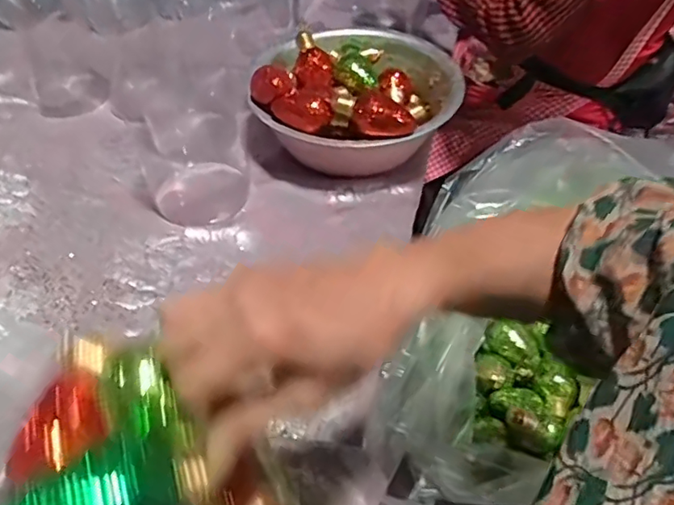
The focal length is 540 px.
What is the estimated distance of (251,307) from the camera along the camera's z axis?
226 mm

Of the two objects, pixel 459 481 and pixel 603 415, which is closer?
pixel 603 415

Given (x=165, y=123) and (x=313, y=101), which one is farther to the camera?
(x=165, y=123)

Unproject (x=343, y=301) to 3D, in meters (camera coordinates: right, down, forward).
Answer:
(0.002, 0.021, 0.245)

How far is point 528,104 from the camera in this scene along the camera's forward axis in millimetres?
901

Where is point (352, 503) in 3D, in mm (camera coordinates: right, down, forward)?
(9, 201, 454)

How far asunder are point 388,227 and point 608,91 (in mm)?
469

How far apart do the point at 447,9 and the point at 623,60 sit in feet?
0.914

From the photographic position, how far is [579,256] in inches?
13.22

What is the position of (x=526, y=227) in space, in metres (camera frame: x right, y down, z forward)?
(0.119, -0.017, 0.357)

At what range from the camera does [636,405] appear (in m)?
0.244

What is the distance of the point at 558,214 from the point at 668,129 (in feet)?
4.957

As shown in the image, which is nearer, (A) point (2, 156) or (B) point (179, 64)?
(A) point (2, 156)

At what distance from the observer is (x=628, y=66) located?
2.763ft

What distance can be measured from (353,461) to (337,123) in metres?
0.370

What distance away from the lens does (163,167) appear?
737 millimetres

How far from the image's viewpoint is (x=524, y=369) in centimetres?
72.8

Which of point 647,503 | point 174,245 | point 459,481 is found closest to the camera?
point 647,503

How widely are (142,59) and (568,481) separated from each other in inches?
34.38

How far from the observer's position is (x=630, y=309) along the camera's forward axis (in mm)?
294

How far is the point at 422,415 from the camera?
666 mm

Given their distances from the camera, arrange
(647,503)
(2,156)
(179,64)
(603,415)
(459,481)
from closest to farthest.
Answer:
(647,503), (603,415), (459,481), (2,156), (179,64)

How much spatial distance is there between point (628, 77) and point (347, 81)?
462mm
